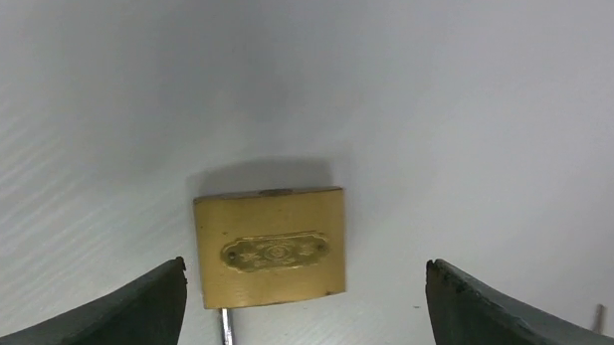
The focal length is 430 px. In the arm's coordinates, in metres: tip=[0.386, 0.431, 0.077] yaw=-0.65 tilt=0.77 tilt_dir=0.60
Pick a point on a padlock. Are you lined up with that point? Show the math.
Padlock: pixel (272, 255)
Where the gripper would land if lowered straight down: (277, 242)
Error right in the image ≈ -0.002 m
Error up in the image ≈ -0.005 m
Image right, in the arm's axes = (cos(yaw), sin(yaw)) = (cos(-0.65), sin(-0.65)) = (0.796, -0.605)
Image up, in the arm's axes = (-sin(yaw), cos(yaw)) = (0.605, 0.796)
Move = error right · image right + error up · image up = -0.002 · (0.796, -0.605) + (-0.005) · (0.605, 0.796) = (-0.005, -0.003) m
New position = tip + move = (0.386, 0.431) + (-0.005, -0.003) = (0.381, 0.428) m
Length of the move = √((-0.005)² + (-0.003)²) = 0.006 m
Lined up (within 0.02 m)? 0.006 < 0.02, so yes
